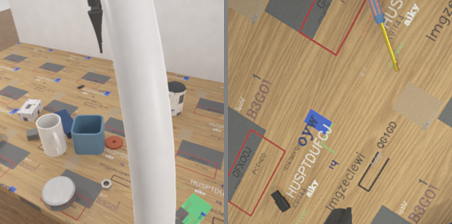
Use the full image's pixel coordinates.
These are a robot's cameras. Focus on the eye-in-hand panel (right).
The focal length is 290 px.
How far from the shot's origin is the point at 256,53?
437 mm

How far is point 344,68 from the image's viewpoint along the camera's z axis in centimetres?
39.7

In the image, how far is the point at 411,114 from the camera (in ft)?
1.22

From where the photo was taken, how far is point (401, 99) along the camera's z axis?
14.72 inches

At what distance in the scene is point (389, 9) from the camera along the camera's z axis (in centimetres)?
37.3

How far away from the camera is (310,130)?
419 millimetres

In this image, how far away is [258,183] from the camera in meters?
0.45
